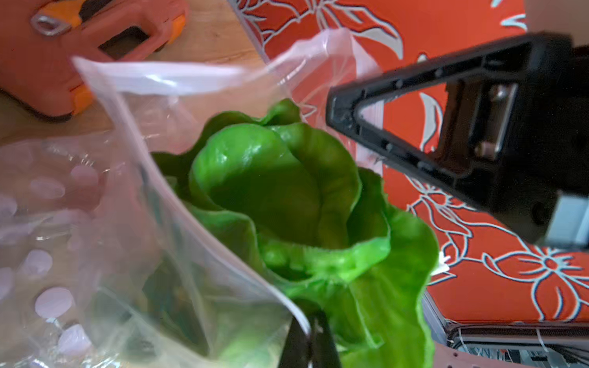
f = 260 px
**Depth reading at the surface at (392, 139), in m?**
0.131 metres

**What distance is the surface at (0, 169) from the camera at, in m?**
0.282 metres

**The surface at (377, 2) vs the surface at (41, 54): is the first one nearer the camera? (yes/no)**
No

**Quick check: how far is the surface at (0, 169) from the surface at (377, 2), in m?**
0.577 metres

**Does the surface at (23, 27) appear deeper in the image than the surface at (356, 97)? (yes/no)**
Yes

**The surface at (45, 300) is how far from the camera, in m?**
0.273 metres

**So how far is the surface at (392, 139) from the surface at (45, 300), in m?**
0.346 metres

